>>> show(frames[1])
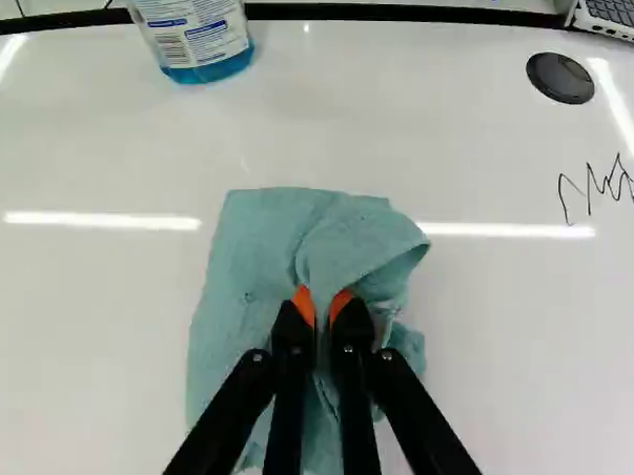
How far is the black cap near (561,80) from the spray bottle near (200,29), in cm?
43.0 cm.
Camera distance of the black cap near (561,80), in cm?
31.4 cm.
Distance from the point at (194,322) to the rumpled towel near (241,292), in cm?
4.0 cm.
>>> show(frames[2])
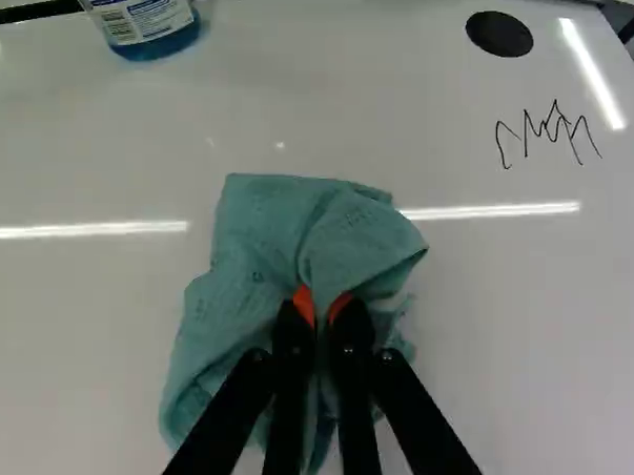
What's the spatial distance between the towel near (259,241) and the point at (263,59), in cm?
25.4 cm.
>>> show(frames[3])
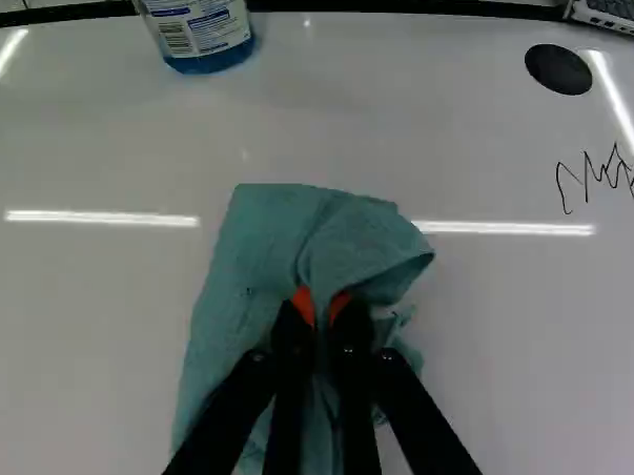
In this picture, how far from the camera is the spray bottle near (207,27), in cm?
26.8 cm.
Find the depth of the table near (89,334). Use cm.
20.7 cm.
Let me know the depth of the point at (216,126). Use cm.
28.4 cm.
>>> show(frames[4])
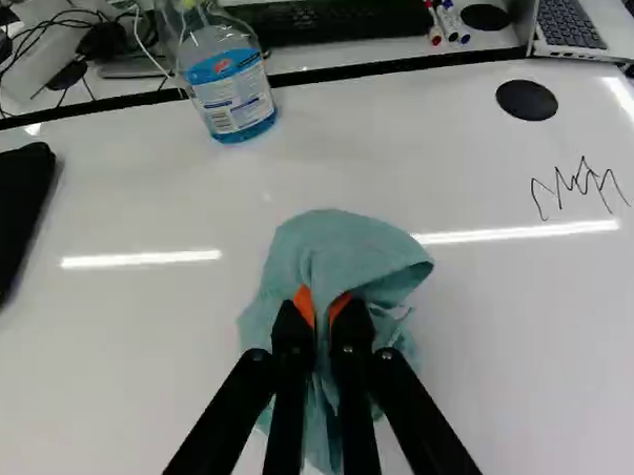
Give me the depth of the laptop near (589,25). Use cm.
42.3 cm.
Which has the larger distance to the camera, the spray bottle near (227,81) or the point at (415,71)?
The point at (415,71).
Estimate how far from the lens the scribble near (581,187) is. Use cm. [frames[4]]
31.9 cm.
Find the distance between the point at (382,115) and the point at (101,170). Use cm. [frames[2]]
30.5 cm.
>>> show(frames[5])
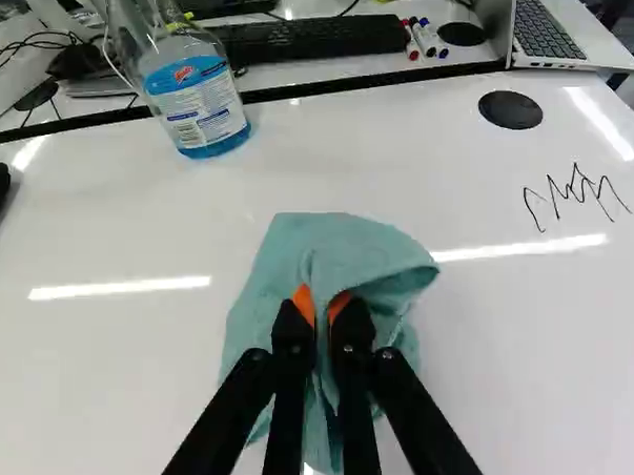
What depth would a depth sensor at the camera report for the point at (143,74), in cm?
27.6 cm.
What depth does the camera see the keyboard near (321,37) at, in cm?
45.3 cm.
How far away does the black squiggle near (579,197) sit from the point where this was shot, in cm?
29.5 cm.
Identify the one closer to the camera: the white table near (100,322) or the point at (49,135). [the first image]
The white table near (100,322).
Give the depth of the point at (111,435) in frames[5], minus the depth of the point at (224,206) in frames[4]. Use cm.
-14.8 cm.
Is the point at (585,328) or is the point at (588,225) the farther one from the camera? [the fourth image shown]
The point at (588,225).
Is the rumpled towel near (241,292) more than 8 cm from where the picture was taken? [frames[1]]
Yep.
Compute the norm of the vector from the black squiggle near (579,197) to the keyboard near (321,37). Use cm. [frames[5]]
45.8 cm.
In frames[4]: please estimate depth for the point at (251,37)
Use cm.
31.0 cm.
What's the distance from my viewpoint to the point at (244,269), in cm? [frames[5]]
27.9 cm.
